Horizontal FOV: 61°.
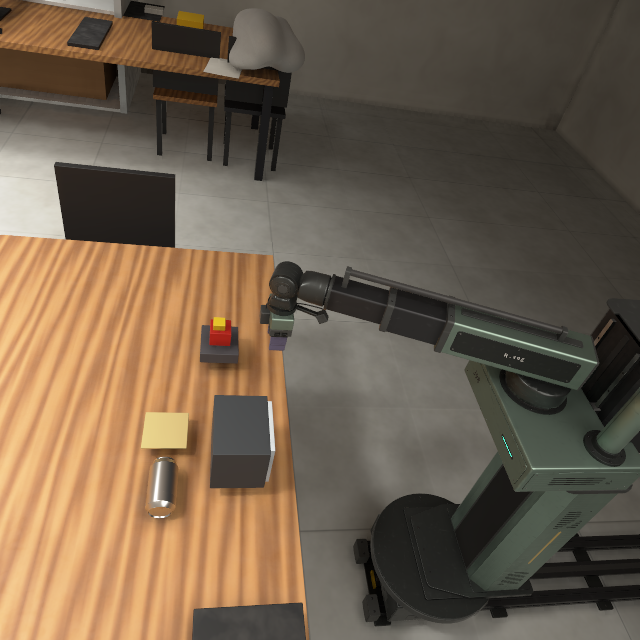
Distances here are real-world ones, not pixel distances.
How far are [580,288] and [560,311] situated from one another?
1.253 ft

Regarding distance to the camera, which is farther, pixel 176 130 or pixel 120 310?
pixel 176 130

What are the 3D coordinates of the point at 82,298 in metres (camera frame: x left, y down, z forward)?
(0.761, -0.069, 1.739)

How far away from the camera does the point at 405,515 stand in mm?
1931

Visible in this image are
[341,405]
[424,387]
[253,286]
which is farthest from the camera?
[424,387]

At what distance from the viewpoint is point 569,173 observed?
5179 mm

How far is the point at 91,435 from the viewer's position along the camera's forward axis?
138.6cm

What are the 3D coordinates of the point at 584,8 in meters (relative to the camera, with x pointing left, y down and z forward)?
(-2.520, -2.968, 5.169)

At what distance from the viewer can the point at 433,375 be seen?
283.1 cm

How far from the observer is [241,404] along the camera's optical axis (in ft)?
4.311

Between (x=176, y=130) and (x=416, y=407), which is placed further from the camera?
(x=176, y=130)

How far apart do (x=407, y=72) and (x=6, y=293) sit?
475.9 cm

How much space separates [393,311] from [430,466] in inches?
56.74

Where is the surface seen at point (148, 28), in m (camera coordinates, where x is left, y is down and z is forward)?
(1.197, -2.035, 3.788)

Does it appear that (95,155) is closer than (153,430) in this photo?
No

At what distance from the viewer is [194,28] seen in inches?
136.17

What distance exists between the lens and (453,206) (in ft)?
13.963

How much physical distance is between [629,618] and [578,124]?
501.1cm

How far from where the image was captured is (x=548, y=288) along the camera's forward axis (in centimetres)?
363.9

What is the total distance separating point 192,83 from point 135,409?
289.8 centimetres

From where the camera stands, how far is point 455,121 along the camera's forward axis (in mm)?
5655

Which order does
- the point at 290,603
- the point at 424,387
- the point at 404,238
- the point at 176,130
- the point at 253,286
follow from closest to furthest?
1. the point at 290,603
2. the point at 253,286
3. the point at 424,387
4. the point at 404,238
5. the point at 176,130

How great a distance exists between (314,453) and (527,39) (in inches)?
192.74
